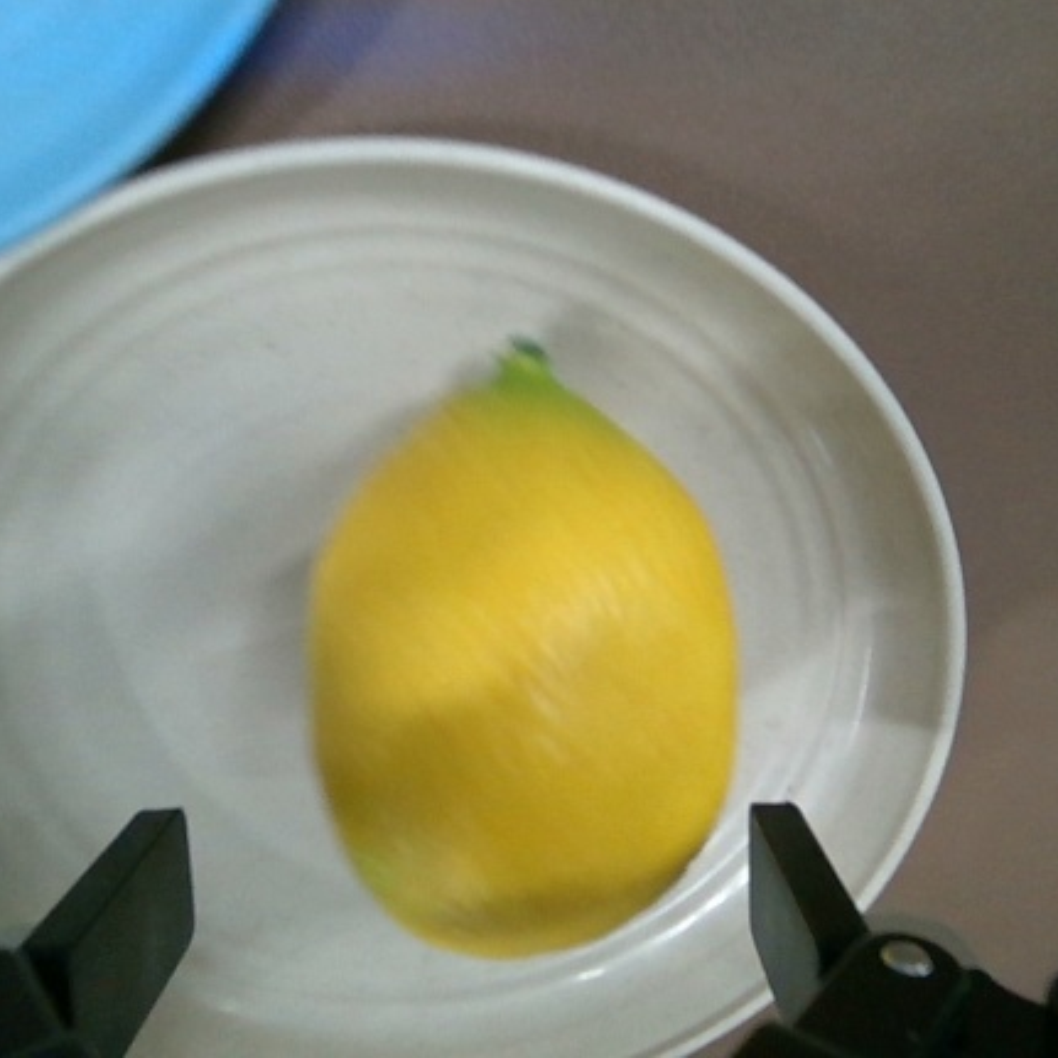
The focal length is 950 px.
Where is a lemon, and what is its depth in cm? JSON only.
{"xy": [526, 646], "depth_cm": 14.0}
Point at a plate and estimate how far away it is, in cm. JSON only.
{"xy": [69, 504], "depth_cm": 17.8}
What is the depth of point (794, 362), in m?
0.171
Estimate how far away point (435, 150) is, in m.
0.143
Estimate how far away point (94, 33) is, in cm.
13.9
